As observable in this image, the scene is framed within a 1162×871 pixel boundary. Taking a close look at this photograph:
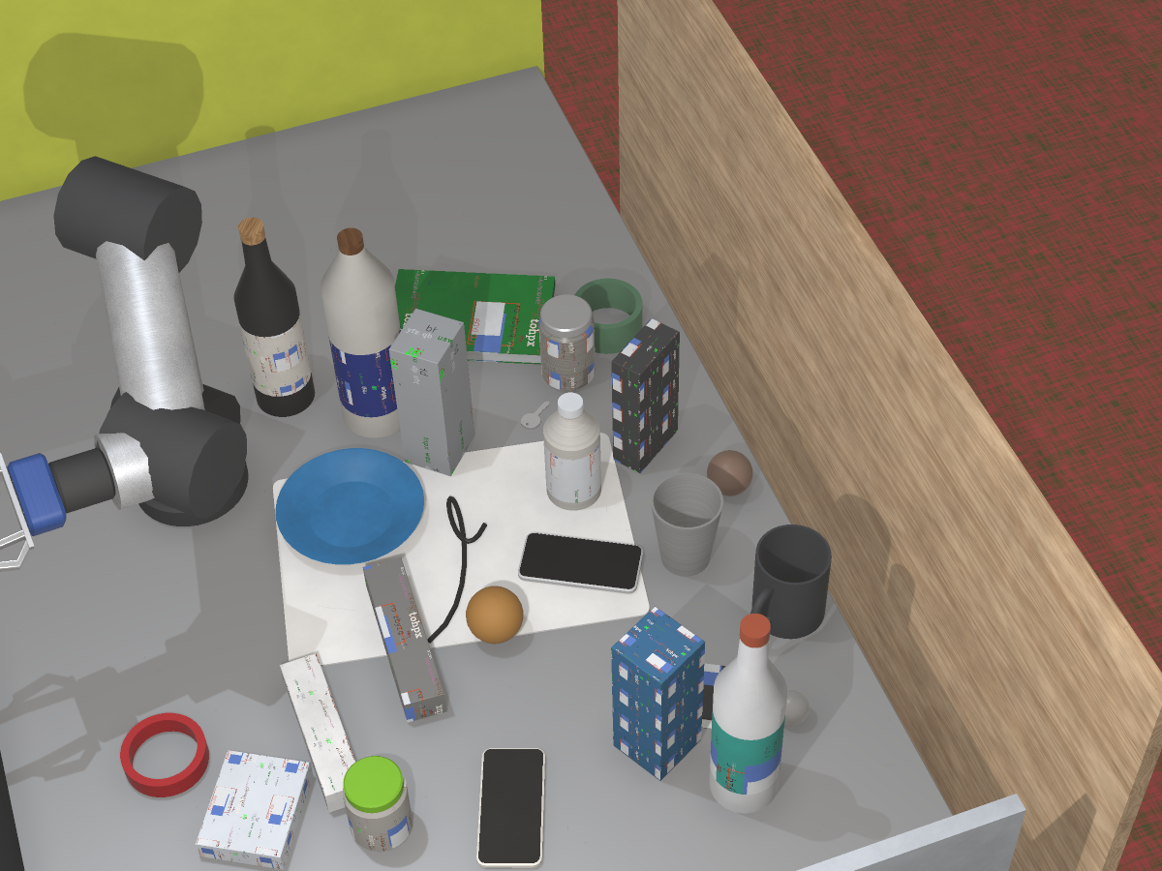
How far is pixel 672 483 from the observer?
2.341m

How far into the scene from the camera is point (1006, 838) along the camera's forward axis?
2013 millimetres

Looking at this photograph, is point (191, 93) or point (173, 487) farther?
point (191, 93)

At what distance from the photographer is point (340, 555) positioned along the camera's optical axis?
94.03 inches

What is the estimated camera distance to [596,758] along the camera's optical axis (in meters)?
2.215

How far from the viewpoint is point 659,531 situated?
232.0 cm

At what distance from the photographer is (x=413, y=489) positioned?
2444mm

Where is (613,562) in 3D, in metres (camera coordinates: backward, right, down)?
(-2.376, 0.039, 0.152)

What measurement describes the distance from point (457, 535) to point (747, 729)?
0.526m

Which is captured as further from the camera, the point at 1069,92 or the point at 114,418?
the point at 1069,92

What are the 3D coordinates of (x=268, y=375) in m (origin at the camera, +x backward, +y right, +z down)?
(-2.494, -0.392, -0.075)

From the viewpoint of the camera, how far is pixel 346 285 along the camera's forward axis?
7.674 ft

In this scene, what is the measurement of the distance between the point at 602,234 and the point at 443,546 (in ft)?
1.887

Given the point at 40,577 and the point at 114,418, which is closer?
the point at 114,418

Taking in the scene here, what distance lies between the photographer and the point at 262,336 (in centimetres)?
243.8

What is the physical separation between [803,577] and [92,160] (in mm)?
939

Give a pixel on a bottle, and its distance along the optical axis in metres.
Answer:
(748, 723), 2.027 metres

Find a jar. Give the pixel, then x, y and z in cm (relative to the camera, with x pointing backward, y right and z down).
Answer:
(566, 343), at (-249.5, -1.8, -11.6)

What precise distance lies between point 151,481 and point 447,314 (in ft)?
2.239
